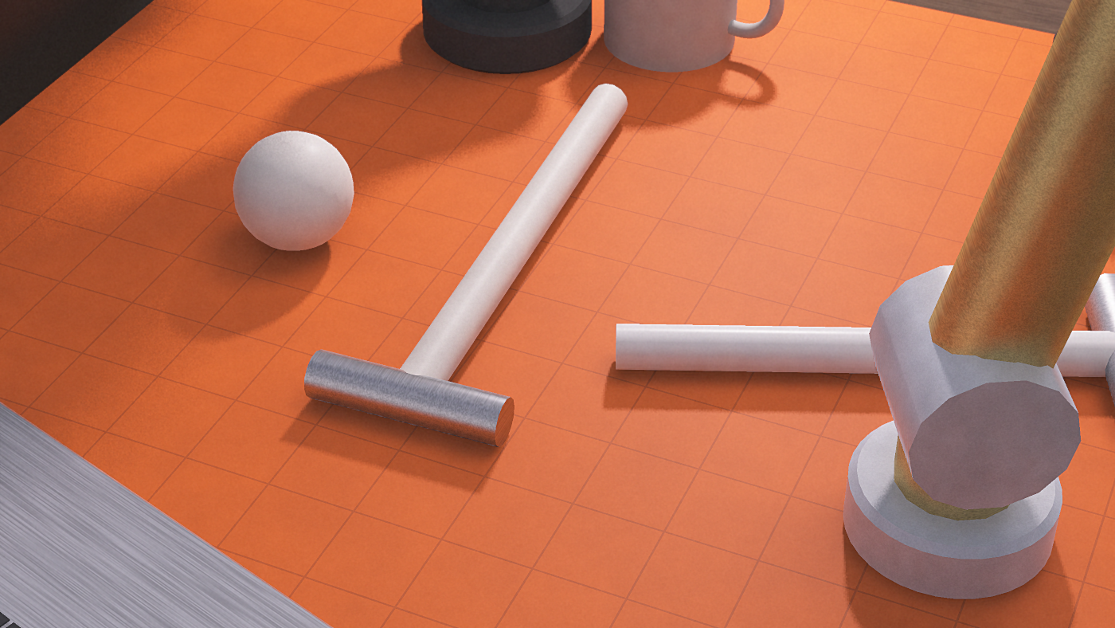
What is the true 3D distance from the hammer at 471,304 to pixel 11,111?
43.5cm.
From this vantage point, how far off is pixel 706,366?
104.3cm.
Distance of the hammer at 471,304 from the lens?
106.3cm.
Please report the distance between the lens and pixel 283,189.
109.5cm.
Of the ball at 293,190 and pixel 986,104, which lies nearer to the camera?
The ball at 293,190.
